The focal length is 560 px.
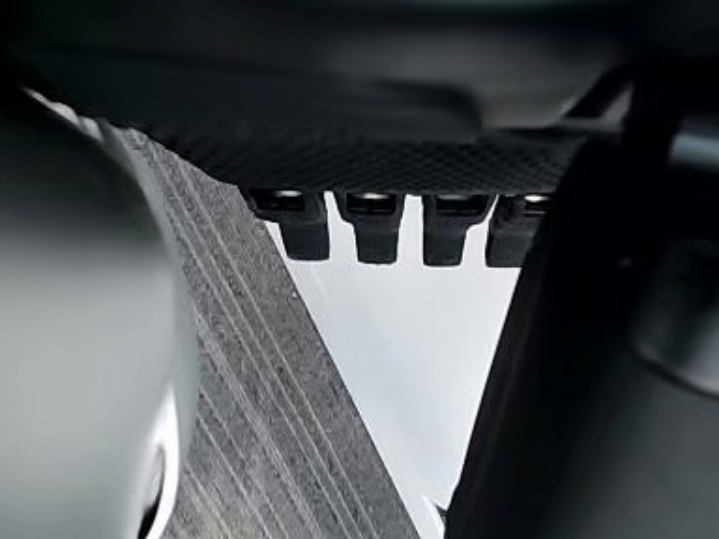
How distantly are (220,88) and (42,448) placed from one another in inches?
1.85

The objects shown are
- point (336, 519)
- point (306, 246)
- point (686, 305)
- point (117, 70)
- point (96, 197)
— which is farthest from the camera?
point (336, 519)

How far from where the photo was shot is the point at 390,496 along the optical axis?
63.2 centimetres

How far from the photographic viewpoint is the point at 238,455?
1.911 feet

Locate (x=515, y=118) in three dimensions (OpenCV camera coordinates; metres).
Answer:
(0.015, -0.014, 0.055)

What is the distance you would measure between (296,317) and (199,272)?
107 mm

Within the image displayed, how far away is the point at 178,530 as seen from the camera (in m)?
0.557

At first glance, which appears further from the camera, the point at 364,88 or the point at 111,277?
the point at 111,277

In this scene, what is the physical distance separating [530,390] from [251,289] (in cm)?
57.4

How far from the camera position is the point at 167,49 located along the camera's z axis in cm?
5.3

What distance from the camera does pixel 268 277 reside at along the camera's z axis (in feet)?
2.002

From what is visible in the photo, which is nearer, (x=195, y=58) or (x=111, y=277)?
(x=195, y=58)

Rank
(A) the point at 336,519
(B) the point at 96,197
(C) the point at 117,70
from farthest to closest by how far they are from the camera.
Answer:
(A) the point at 336,519
(B) the point at 96,197
(C) the point at 117,70

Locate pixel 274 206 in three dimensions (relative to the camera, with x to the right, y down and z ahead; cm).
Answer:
(-1.7, -1.2, 11.8)

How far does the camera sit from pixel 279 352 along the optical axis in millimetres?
607

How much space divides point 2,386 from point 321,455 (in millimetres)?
578

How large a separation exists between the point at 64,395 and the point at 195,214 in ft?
1.776

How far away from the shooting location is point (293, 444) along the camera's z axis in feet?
1.973

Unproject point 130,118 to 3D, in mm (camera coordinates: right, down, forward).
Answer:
(-24, -16, 67)

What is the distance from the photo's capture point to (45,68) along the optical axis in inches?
2.32

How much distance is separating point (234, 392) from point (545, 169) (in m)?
0.558

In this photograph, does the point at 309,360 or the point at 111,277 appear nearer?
the point at 111,277

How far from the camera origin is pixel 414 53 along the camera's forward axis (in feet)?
0.159
